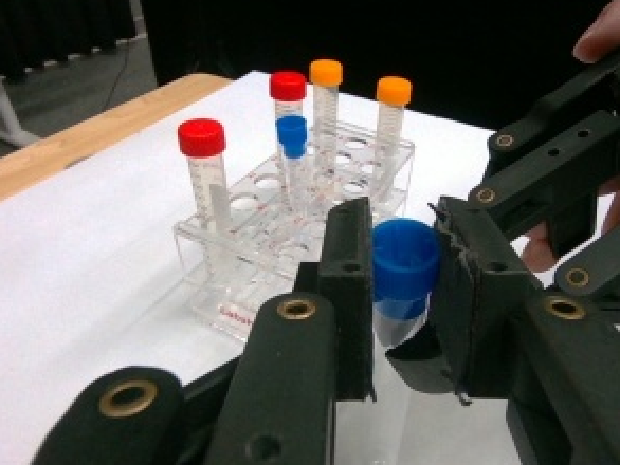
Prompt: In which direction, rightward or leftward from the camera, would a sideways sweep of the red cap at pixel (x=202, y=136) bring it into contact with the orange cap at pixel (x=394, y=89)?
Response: rightward

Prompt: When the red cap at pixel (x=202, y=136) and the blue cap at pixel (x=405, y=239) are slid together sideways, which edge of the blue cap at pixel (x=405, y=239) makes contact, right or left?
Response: left

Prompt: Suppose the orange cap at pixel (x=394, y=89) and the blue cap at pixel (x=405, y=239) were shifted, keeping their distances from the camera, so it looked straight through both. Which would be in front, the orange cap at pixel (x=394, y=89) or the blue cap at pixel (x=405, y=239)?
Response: the blue cap

